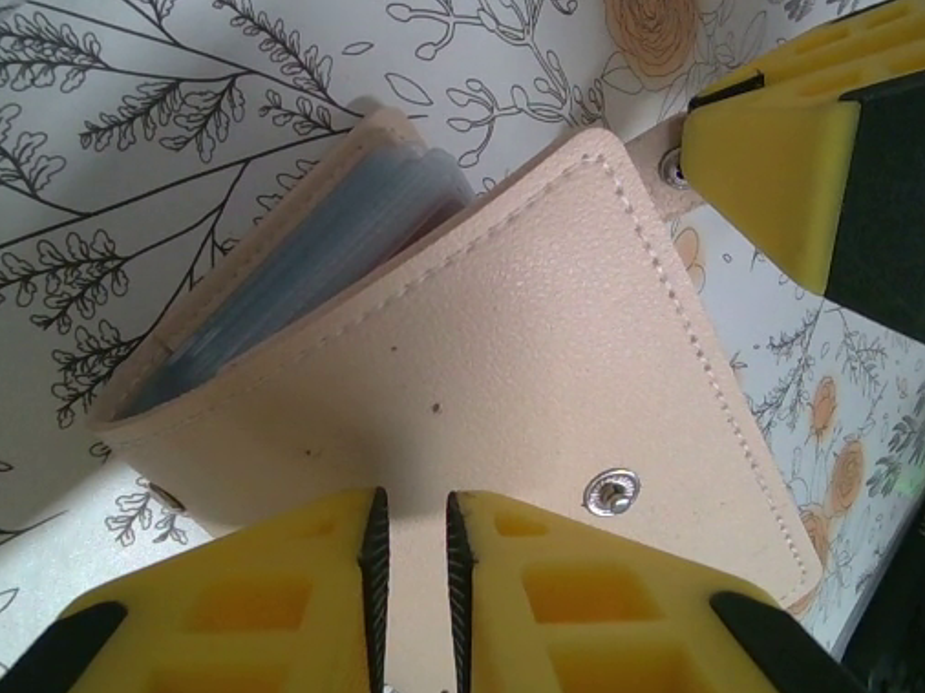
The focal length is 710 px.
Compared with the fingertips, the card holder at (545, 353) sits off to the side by 17 millimetres to the right.
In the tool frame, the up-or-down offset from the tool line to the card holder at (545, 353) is 19 millimetres up.
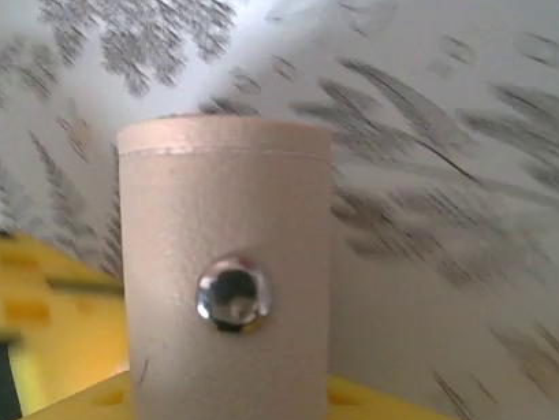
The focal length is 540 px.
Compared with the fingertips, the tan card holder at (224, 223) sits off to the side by 1 millimetre to the left.
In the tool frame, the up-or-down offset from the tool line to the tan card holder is 49 millimetres up.
